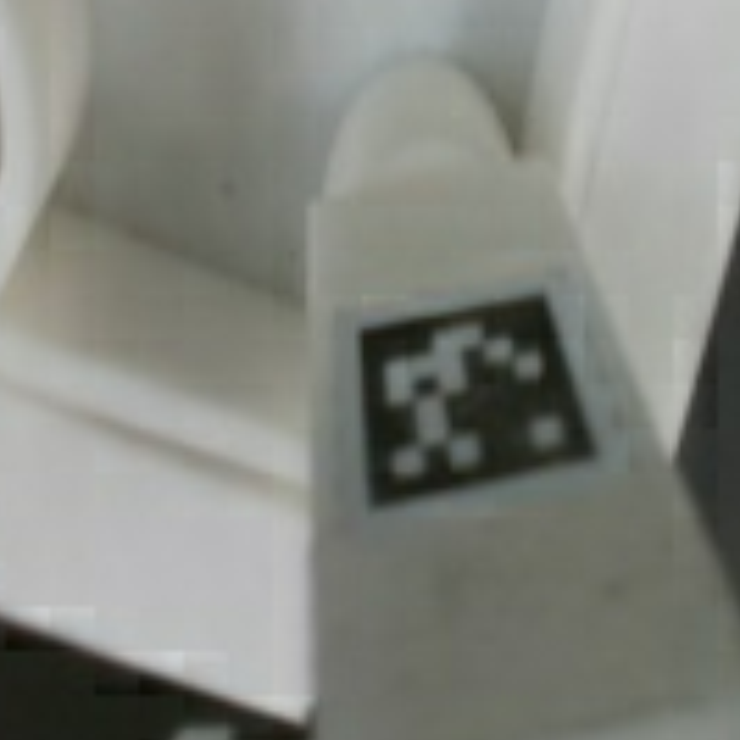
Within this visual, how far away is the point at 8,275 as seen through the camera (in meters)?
0.124

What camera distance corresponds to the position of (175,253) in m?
0.147

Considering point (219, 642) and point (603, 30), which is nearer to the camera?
point (603, 30)

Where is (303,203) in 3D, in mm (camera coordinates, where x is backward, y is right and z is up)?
(-144, -11, 15)

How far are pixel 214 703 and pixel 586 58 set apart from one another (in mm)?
99

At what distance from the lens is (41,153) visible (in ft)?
0.398

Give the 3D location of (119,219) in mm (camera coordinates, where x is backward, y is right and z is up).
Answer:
(-146, -40, 14)

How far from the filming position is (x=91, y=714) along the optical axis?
172 mm

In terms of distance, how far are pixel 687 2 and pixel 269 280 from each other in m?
0.071

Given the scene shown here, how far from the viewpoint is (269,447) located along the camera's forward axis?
125 mm

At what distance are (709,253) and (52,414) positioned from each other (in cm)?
9.0

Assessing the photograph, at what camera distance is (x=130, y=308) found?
13.4 centimetres

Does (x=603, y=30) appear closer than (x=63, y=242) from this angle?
Yes

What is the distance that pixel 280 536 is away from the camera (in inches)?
5.03

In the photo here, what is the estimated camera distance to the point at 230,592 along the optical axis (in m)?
0.130

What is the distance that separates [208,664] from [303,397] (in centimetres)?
2.6

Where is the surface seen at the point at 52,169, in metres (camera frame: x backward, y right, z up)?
(-0.129, -0.044, 0.016)

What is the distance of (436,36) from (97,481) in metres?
0.062

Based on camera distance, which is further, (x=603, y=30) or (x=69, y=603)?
(x=69, y=603)

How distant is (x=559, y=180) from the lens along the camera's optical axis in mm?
115
